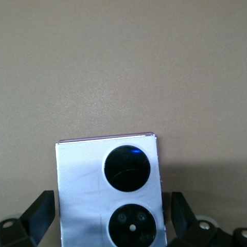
(1) What depth would a depth sensor at the camera report for the point at (226, 87)? Roughly is fine.
Solution: 15 cm.
(2) Need depth of the point at (185, 228) from the camera. Roughly is fine.
Solution: 11 cm.
(3) i need the depth for the point at (153, 8)
Roughly is fine.
Solution: 17 cm.
(4) What's the range from the camera to the phone seen at (83, 195)? Roughly is fine.
Solution: 14 cm.
(5) How far are the point at (153, 8) and the phone seen at (83, 195) from each other? Roughly is fine.
Solution: 16 cm.
(6) Determine whether the point at (42, 102) is located at a distance greater than 13 cm from the camera. Yes or no?
Solution: Yes.
(7) Could you estimate how far the point at (78, 38) is from the camera? Roughly is fine.
Solution: 17 cm.
